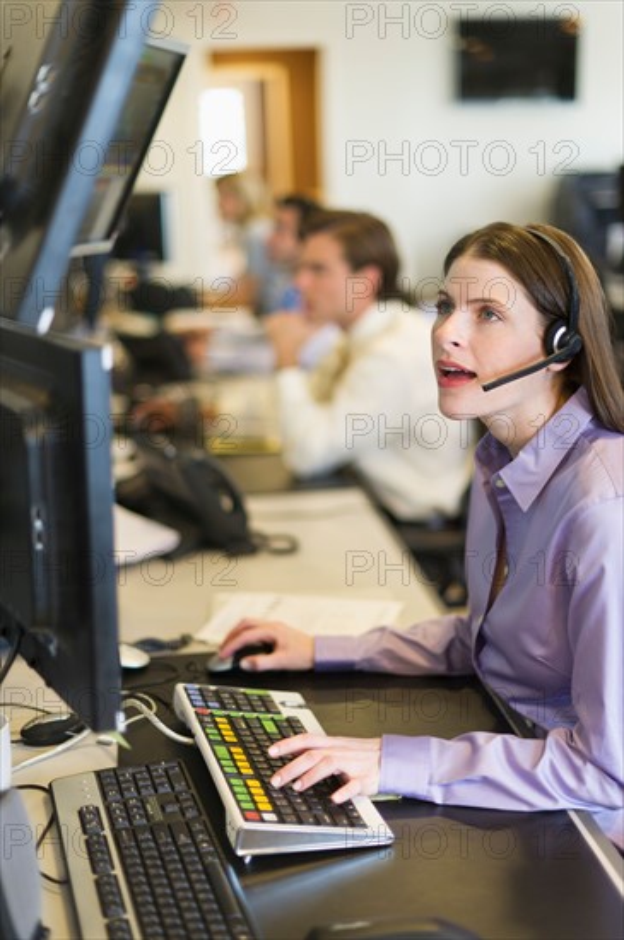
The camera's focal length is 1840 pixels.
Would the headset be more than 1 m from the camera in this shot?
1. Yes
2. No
1
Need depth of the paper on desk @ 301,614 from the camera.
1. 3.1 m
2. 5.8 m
1
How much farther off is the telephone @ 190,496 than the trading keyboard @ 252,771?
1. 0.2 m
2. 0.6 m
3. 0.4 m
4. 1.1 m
4
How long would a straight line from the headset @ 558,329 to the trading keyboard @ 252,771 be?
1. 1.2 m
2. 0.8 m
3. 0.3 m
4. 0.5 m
2
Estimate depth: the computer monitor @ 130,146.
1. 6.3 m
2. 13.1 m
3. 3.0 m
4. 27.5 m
3
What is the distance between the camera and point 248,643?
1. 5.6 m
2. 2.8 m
2
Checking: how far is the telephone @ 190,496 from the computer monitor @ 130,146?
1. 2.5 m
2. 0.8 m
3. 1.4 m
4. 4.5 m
2
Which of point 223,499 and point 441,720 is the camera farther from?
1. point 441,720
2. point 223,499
2
